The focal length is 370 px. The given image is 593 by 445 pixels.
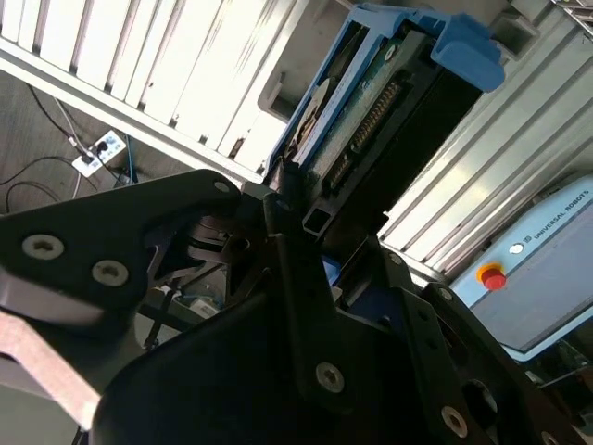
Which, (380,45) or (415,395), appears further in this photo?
(380,45)

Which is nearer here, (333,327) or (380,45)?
(333,327)

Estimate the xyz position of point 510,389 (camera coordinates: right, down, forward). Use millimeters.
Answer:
(54, 42, 90)

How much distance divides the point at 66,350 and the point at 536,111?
1.650 feet

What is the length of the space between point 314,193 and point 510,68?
1.256 ft

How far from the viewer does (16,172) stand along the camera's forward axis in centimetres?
141.9

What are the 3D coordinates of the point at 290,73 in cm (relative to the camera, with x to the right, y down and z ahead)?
(-0.5, -16.0, 39.8)

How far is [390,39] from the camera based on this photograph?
0.13 m

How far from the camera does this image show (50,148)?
1.36 m

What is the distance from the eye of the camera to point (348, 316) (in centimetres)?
9.2

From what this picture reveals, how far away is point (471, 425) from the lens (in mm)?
70

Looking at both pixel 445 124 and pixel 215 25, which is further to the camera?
pixel 215 25

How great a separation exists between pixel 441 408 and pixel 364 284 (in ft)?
0.18

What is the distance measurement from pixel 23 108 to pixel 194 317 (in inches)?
44.18

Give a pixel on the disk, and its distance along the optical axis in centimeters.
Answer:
[366, 106], 12.1 centimeters

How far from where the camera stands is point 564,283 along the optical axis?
0.52 m

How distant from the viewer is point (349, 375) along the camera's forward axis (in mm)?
68

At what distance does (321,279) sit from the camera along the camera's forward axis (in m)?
0.09
